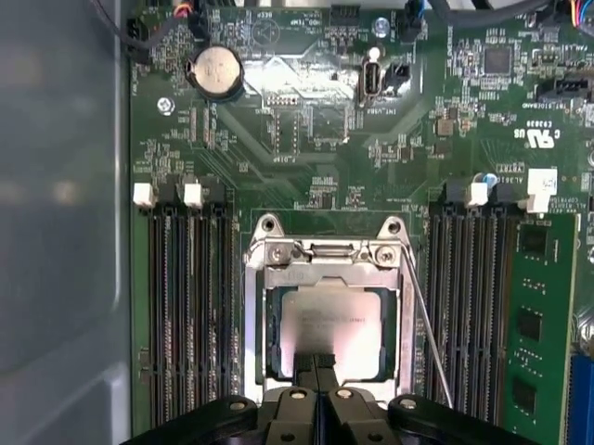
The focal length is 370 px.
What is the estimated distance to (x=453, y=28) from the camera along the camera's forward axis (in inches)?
6.29

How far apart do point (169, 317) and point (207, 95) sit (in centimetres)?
10.0

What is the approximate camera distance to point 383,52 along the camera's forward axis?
160 millimetres

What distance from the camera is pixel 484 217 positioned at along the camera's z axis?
6.18 inches

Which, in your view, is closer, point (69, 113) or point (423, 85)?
point (69, 113)

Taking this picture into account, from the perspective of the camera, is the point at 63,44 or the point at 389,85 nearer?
the point at 63,44

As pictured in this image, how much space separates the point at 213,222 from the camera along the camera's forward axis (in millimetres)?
162

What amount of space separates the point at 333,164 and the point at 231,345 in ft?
0.305

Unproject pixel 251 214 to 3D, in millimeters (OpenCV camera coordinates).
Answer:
(-19, -5, 164)

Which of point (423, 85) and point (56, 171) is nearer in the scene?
point (56, 171)

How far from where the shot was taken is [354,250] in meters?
0.159

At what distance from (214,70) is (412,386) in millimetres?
164

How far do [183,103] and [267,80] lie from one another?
3.9 cm

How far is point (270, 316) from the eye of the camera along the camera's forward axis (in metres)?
0.163

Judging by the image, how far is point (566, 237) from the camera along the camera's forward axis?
0.132 m

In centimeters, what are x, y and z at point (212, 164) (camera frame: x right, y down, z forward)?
(-3.7, -2.8, 16.3)

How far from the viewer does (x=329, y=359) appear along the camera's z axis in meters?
0.154

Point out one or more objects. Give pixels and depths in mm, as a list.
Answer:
- green memory stick (534, 315): 144 mm
- cpu cover (325, 269): 158 mm
- coin battery (215, 71): 156 mm
